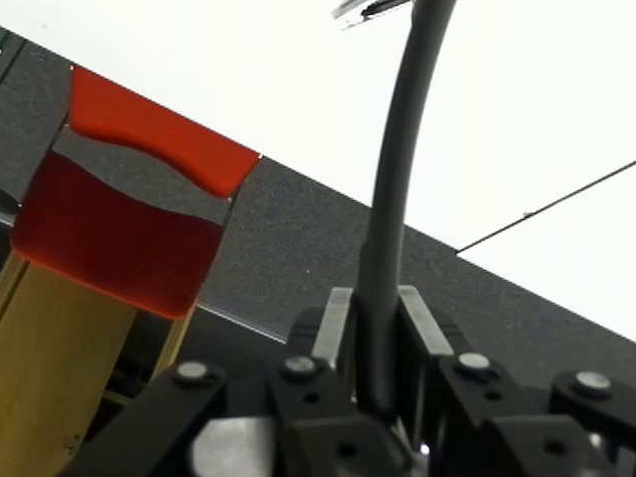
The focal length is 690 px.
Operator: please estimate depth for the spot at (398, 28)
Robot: Close to 67.0 cm.
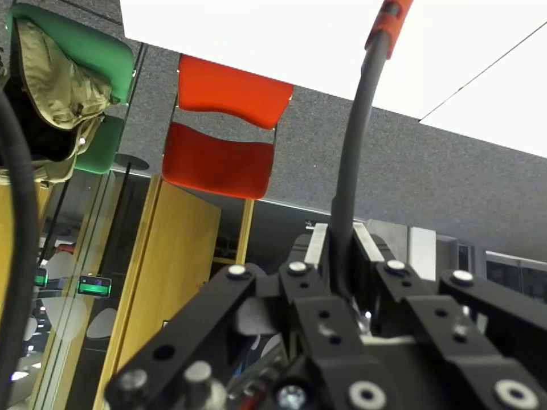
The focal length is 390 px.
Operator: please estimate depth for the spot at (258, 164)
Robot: Close to 177.4 cm.
